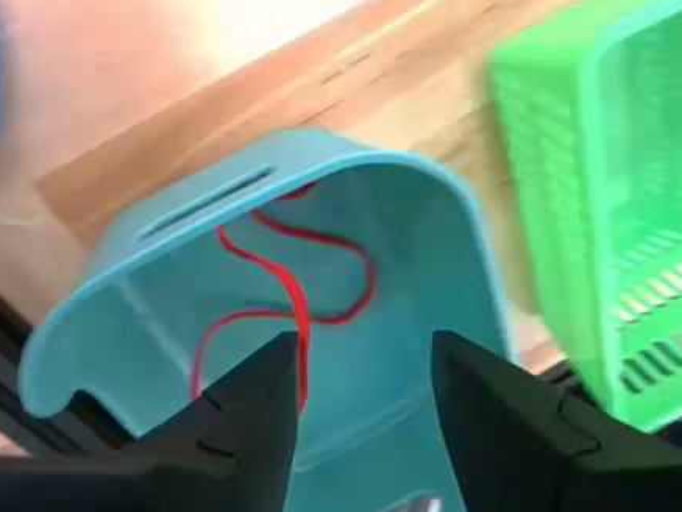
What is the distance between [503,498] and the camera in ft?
0.25

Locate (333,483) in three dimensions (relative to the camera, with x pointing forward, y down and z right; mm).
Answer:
(207, 94, -3)

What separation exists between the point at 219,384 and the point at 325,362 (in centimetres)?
12.1

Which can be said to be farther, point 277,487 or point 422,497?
point 422,497

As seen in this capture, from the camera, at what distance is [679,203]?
221 millimetres

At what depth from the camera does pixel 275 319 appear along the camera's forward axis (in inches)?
7.10

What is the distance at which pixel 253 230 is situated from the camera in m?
0.16

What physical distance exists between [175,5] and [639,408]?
0.676ft

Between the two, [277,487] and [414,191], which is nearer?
[277,487]

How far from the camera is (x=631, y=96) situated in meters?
0.19

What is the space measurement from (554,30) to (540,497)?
122 millimetres

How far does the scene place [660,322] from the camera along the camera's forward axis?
0.701 ft

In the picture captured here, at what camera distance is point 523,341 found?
0.764ft

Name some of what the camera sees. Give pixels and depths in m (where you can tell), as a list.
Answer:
- red band (291,280)
- teal bin (445,256): 0.140 m
- green basket (664,180): 0.213 m

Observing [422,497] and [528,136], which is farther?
[422,497]

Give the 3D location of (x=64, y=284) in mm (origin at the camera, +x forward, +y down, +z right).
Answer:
(154, 9, -86)

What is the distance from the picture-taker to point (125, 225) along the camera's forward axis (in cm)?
12.6
